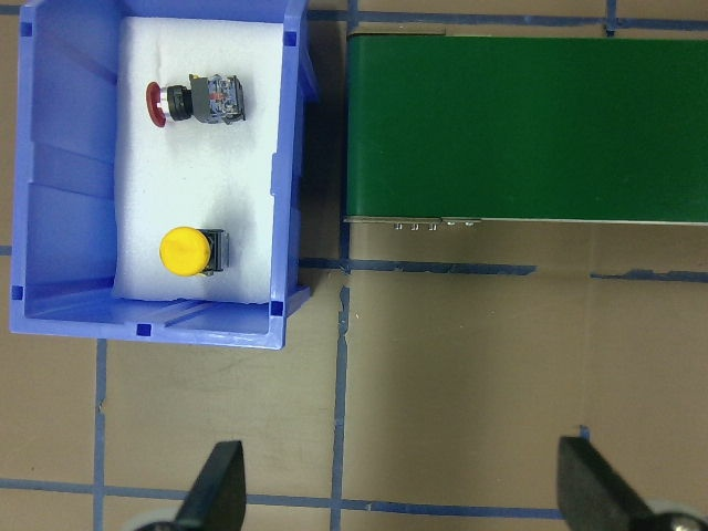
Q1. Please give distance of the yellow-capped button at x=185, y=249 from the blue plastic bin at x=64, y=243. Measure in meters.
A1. about 0.104 m

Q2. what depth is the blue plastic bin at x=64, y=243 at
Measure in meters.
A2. about 0.408 m

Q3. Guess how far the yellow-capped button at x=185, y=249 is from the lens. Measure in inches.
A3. about 15.4 in

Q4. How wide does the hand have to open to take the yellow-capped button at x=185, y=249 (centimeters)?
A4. about 3.8 cm

